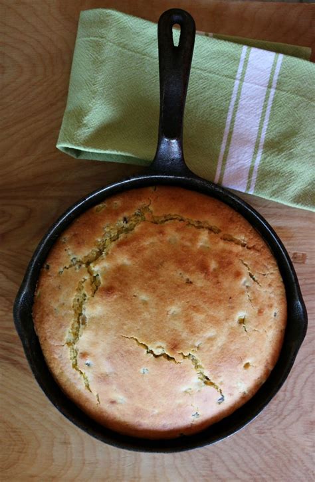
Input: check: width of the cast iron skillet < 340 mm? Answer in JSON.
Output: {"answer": true}
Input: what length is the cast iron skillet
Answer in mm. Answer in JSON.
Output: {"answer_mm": 395}
